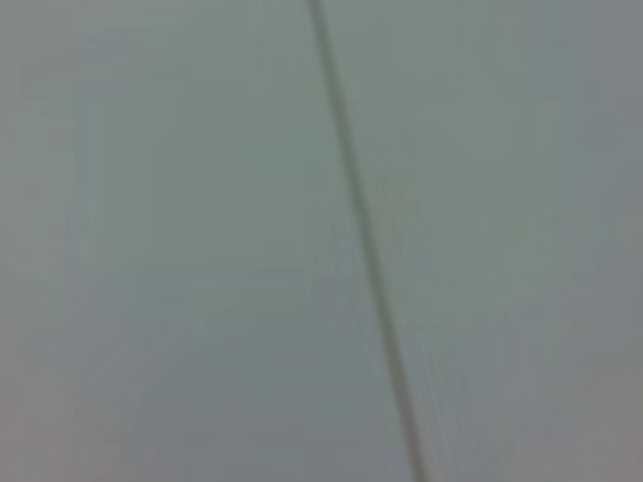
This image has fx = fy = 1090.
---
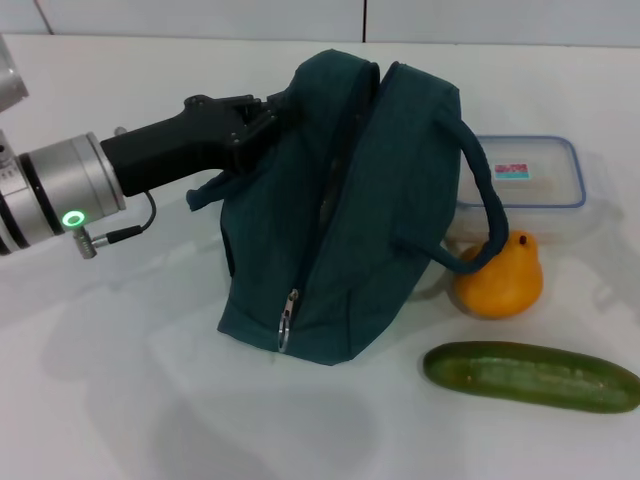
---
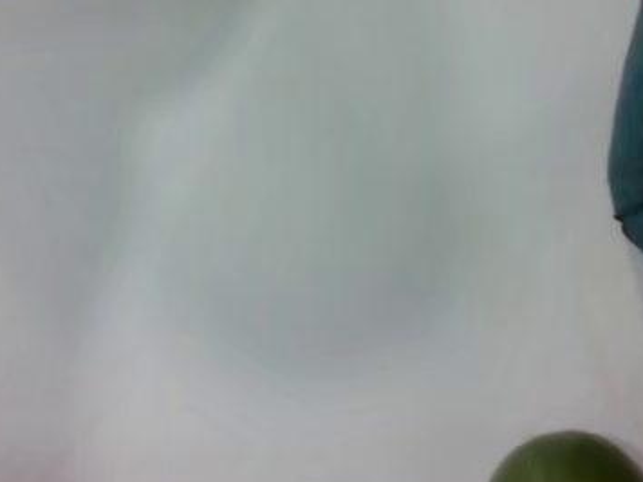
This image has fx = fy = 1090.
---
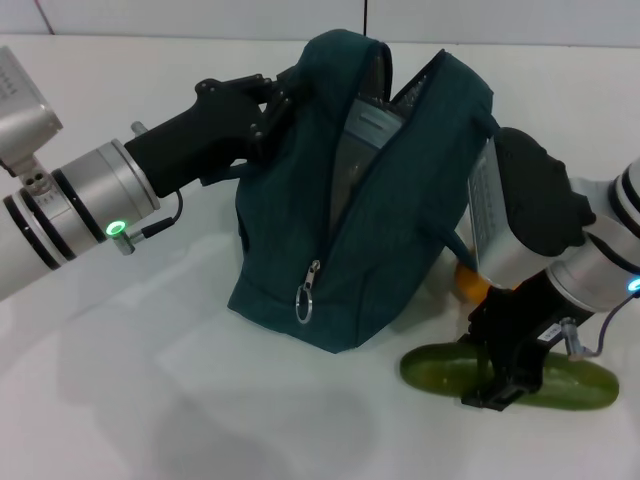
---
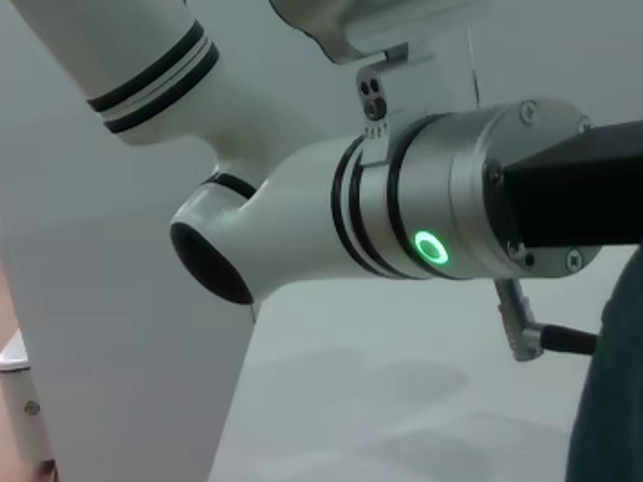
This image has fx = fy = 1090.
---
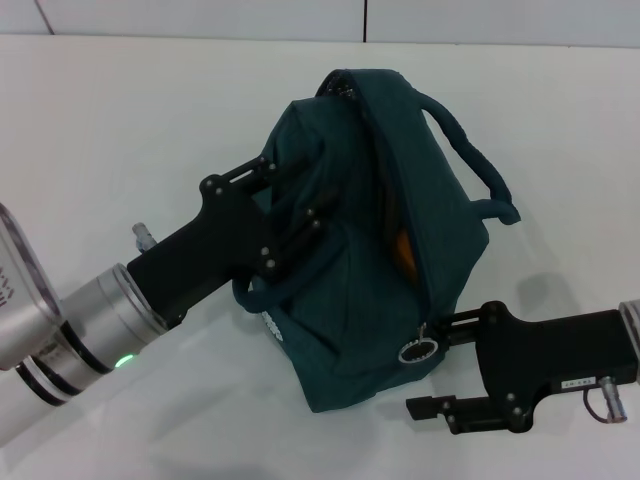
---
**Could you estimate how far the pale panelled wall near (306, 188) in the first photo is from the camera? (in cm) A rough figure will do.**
56 cm

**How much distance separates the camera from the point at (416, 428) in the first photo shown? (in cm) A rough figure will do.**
51 cm

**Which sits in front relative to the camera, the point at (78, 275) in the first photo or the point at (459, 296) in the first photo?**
the point at (459, 296) in the first photo

